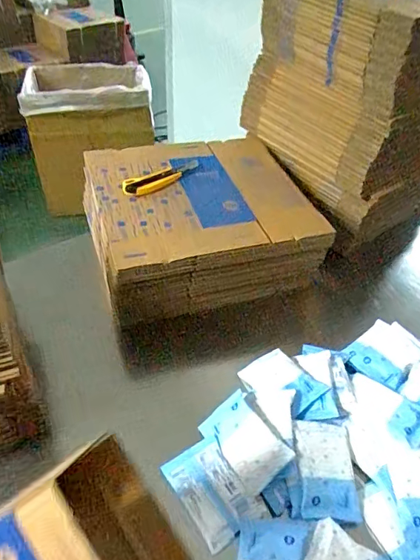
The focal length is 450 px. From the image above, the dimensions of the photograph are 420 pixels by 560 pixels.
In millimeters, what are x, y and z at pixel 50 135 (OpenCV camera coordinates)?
(-910, -829, 2648)

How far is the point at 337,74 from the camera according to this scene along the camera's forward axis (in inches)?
36.57

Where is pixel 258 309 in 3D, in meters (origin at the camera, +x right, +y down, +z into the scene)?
(0.102, 0.062, 0.954)

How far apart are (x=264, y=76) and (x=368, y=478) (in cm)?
89.9

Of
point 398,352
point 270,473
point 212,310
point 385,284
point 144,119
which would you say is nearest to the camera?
point 270,473

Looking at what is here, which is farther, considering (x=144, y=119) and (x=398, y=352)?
(x=144, y=119)

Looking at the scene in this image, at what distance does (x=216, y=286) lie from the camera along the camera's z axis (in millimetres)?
890

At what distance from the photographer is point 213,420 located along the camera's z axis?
2.353 feet

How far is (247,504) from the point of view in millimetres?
621

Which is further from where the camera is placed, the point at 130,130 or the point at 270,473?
the point at 130,130

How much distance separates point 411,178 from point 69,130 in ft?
6.827

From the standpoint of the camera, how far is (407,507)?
2.046 ft

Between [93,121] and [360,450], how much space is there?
2210 mm

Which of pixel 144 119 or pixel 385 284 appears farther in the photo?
pixel 144 119

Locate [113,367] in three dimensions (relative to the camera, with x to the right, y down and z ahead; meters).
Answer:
(-0.206, 0.188, 0.981)

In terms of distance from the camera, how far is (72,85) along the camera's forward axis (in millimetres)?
2647

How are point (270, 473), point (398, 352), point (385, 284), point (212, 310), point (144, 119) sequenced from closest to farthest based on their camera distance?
point (270, 473) → point (398, 352) → point (212, 310) → point (385, 284) → point (144, 119)

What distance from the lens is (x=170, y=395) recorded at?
103.1cm

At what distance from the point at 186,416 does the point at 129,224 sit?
0.469 m

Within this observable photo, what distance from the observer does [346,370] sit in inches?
30.62

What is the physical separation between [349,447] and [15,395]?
19.19 inches

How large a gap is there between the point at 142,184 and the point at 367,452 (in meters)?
0.657

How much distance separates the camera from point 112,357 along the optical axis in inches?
37.95
